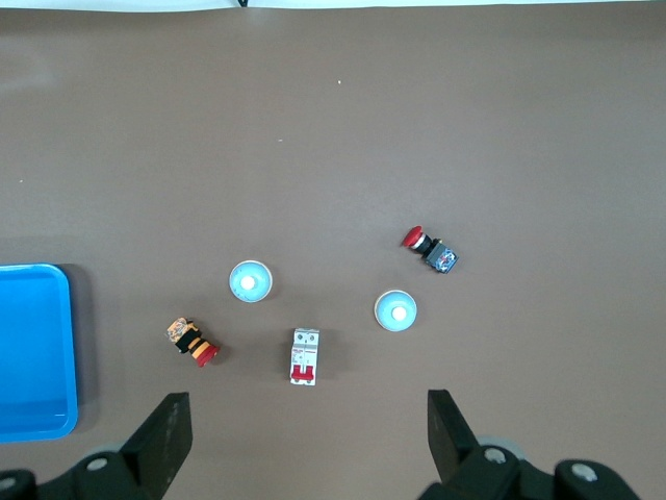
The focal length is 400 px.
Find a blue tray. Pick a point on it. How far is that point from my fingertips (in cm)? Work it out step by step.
Where the fingertips would meet: pixel (308, 398), depth ≈ 16.4 cm
Blue tray: pixel (37, 393), depth ≈ 62.1 cm
Forward = object depth - fingertip depth = 62.1 - 16.4 = 45.7 cm
Right of the fingertips ≈ -45.2 cm
Down from the fingertips ≈ 16.1 cm
Distance = √(forward² + right² + down²) = √(45.7² + (-45.2)² + 16.1²) = 66.3 cm
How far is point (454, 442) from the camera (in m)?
0.115
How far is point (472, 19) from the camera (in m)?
0.619
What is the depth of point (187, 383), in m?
0.626
